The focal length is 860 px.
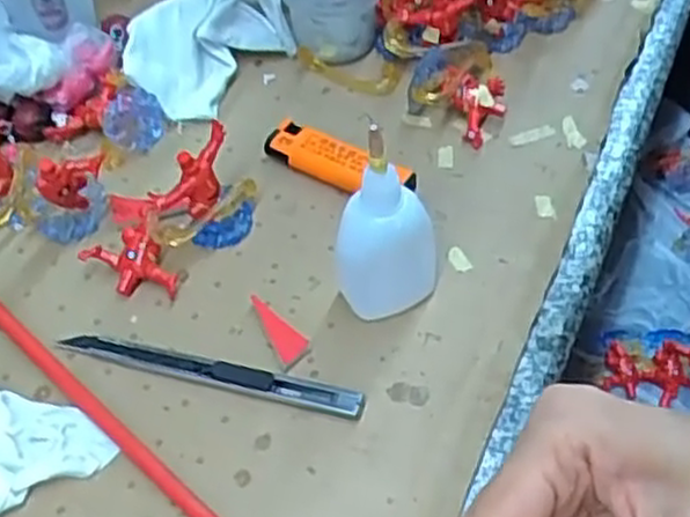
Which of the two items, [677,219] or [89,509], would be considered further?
[677,219]

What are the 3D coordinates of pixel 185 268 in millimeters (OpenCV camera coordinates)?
(-76, 5, 419)

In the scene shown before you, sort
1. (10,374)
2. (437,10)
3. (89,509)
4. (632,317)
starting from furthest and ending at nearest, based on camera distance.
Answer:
(632,317)
(437,10)
(10,374)
(89,509)

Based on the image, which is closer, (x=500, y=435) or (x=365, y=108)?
(x=500, y=435)

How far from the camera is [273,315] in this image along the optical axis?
0.395 m

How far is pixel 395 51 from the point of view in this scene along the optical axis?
0.491 metres

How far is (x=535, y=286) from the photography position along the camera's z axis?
0.402 m

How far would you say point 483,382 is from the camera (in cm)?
37.2

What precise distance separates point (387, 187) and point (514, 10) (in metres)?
0.204

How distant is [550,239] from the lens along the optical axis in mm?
421

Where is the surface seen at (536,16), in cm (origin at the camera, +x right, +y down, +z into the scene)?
(11.1, -14.0, 49.6)

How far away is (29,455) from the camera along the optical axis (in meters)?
0.359

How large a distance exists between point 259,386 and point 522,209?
0.525 feet

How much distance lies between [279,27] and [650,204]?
398mm

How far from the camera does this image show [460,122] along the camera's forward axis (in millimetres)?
470

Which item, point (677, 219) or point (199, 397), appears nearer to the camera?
point (199, 397)

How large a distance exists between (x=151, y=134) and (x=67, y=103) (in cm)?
5.1

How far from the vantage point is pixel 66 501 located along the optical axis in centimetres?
35.2

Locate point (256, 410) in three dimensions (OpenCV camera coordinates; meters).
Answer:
(-0.038, 0.065, 0.369)

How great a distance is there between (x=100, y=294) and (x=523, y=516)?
0.263 m

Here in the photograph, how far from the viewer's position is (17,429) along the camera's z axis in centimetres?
36.5

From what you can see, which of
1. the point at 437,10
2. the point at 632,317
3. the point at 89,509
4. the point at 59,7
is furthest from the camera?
the point at 632,317

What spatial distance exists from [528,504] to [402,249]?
16.3 centimetres
